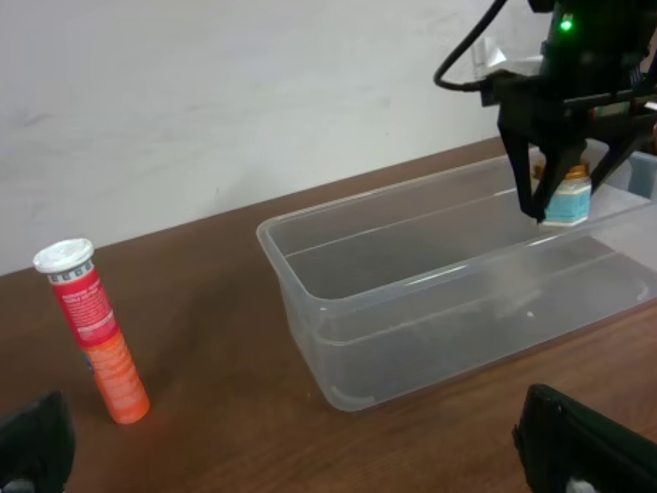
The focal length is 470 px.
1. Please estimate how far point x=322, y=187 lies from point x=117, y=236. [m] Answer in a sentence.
A string stretched from point x=322, y=187 to point x=117, y=236 would measure 0.298 m.
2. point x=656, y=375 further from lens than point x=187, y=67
no
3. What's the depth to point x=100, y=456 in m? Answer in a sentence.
The scene depth at point x=100, y=456 is 0.303 m.
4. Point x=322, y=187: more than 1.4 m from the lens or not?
no
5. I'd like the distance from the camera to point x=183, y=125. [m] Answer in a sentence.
The scene depth at point x=183, y=125 is 0.588 m.
